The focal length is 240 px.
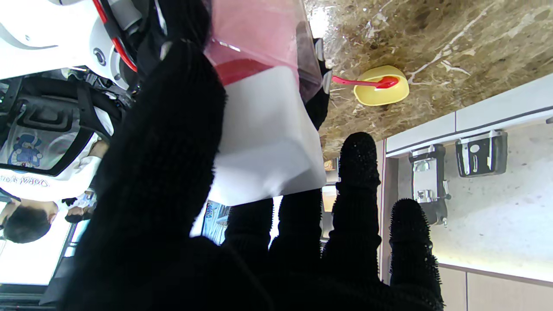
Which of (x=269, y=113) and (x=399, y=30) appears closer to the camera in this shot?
(x=269, y=113)

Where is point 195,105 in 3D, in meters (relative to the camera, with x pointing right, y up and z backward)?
(-0.022, 0.014, -0.061)

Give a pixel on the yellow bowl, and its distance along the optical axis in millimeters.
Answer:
[381, 90], 455 millimeters

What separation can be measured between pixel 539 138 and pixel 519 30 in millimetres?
264

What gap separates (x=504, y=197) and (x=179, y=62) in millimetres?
682

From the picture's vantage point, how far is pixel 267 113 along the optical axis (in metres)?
0.089

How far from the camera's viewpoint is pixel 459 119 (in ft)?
2.024

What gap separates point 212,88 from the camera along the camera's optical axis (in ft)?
0.217

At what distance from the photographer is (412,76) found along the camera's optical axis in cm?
44.9

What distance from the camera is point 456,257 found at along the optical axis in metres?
0.560

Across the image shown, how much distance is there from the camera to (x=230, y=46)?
0.092 meters

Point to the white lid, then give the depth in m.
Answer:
[267, 138], 0.087 m

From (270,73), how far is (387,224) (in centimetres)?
79.4

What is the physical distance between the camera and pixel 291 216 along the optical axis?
0.414ft

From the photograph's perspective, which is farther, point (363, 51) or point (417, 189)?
point (417, 189)

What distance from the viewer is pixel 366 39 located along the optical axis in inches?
14.76

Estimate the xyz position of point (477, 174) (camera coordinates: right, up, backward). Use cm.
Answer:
(47.4, -3.8, -56.0)

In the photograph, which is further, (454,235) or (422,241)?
(454,235)

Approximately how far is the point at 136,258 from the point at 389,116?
65.2 cm
